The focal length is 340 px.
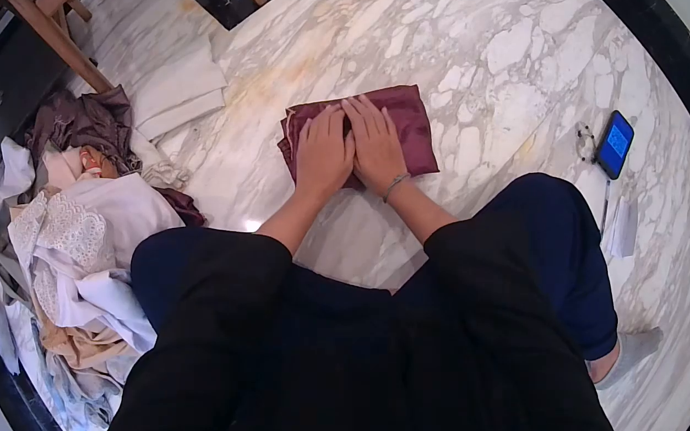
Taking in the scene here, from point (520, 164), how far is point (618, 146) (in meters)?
0.282

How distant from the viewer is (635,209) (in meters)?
0.559

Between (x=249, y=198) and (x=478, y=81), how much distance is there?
0.509 meters

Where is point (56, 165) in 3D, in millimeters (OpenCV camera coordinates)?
(-588, -87, 502)

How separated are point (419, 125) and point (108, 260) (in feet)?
1.825

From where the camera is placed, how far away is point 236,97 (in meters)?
0.620

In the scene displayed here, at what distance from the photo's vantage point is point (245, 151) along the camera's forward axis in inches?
24.00

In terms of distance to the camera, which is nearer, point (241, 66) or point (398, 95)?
point (398, 95)

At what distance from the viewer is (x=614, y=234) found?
0.568 meters

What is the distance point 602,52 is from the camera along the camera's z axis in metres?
0.601

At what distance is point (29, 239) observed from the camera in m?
0.378

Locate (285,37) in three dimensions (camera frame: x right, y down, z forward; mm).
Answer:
(-120, -368, 628)

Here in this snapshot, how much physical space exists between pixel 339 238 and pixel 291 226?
16.1cm

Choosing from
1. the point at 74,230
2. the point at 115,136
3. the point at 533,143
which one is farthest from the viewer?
the point at 533,143

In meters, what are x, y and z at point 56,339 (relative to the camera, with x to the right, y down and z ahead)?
(-0.571, 0.274, 0.462)

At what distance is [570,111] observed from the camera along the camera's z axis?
598 mm

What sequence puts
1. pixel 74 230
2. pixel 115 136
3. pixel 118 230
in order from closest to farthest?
pixel 74 230
pixel 118 230
pixel 115 136

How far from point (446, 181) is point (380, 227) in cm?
14.8

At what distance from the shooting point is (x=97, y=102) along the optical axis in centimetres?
53.6

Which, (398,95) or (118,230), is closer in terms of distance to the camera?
(118,230)

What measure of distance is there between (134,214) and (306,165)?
301mm

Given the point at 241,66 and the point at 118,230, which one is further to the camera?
the point at 241,66

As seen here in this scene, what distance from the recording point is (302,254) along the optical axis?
59.4 centimetres
